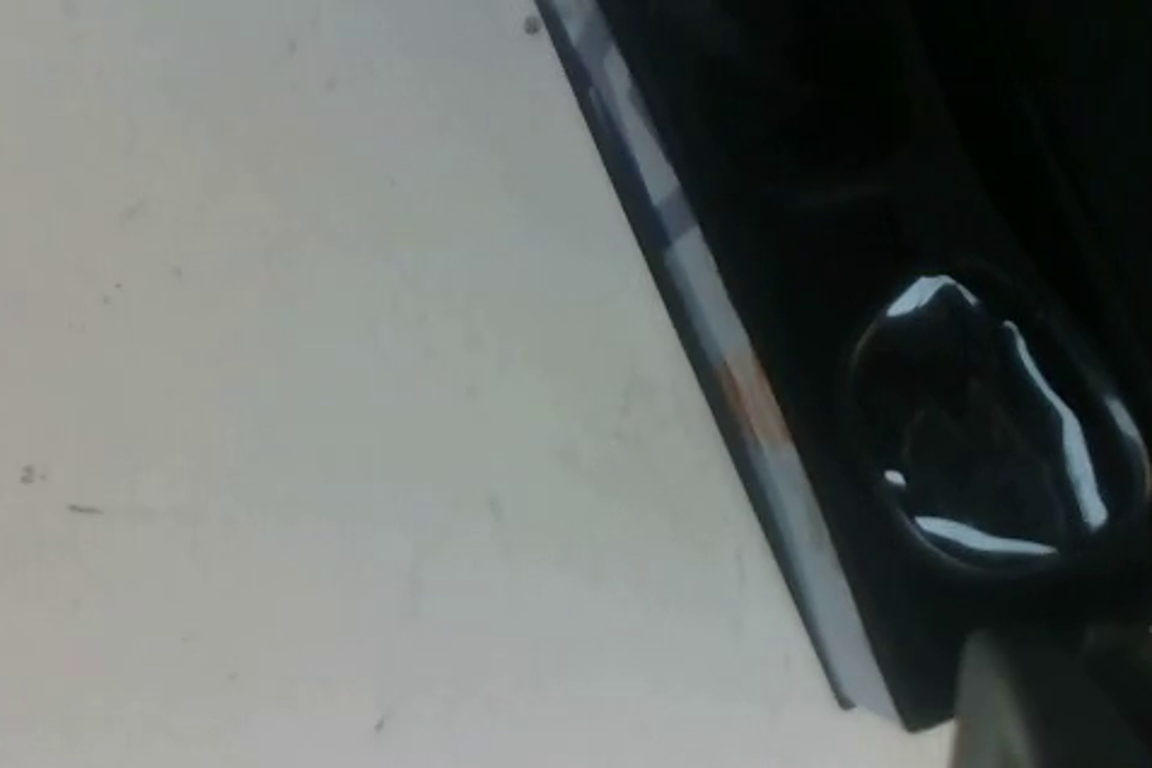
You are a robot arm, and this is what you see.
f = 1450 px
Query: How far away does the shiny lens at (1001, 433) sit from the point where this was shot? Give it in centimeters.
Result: approx. 24.5 centimeters
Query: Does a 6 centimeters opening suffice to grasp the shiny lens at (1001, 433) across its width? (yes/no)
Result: yes
